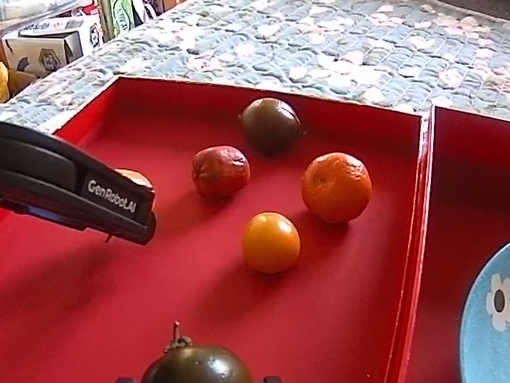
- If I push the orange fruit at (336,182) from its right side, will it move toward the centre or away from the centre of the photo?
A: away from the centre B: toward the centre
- B: toward the centre
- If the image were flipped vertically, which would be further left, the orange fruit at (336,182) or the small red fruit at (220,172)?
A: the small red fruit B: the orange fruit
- A: the small red fruit
